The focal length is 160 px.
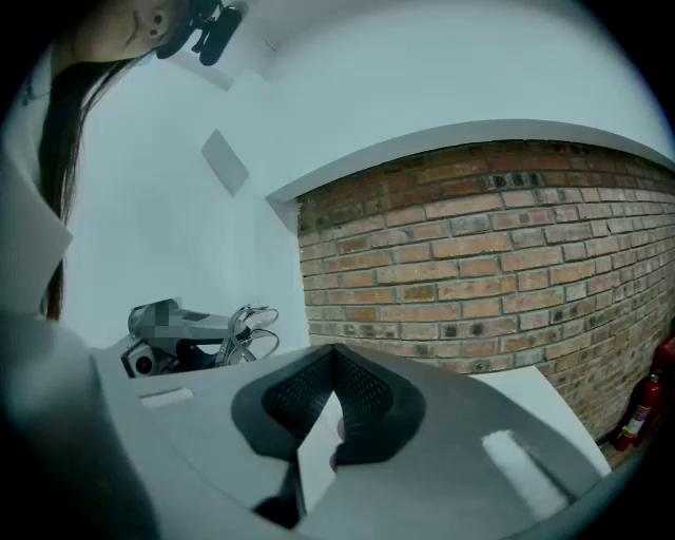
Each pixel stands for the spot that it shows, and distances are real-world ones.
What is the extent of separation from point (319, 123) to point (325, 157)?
148mm

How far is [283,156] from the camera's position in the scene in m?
0.477

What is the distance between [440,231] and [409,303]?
23.5cm

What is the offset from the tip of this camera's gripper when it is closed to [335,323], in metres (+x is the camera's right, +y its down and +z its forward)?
(-0.002, 0.151, 0.465)

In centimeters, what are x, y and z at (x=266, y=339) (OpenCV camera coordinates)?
(-25.4, 25.0, 50.7)

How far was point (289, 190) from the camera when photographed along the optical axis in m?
0.526

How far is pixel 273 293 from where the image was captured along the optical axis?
0.546 m

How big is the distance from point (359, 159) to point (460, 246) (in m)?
0.389

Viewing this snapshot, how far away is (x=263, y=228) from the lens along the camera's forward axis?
0.541 meters

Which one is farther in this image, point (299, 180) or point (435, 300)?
point (299, 180)

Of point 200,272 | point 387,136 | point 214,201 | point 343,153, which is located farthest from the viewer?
point 214,201

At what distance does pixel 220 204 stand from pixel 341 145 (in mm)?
489

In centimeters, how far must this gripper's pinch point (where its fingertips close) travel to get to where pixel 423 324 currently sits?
43.5

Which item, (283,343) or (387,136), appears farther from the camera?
(283,343)

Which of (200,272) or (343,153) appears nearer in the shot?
(343,153)

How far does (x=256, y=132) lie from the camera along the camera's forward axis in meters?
0.439

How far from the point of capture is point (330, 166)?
426mm

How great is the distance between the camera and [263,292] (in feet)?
1.693

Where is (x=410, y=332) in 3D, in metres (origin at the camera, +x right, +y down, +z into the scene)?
(0.225, 0.200, 0.448)

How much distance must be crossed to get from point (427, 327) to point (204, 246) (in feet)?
2.560

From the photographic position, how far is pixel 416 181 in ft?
1.460

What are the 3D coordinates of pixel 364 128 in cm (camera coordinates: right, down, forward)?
(7.2, -38.9, 35.2)

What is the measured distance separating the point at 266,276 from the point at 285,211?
0.284 meters

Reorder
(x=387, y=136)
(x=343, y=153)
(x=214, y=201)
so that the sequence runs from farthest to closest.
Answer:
1. (x=214, y=201)
2. (x=343, y=153)
3. (x=387, y=136)

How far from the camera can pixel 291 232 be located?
0.640 m

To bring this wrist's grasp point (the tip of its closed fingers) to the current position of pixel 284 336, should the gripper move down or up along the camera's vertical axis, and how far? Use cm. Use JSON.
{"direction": "down", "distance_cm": 20.4}

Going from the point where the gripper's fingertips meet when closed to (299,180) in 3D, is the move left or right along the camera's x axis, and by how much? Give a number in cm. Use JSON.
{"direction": "left", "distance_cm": 12.2}
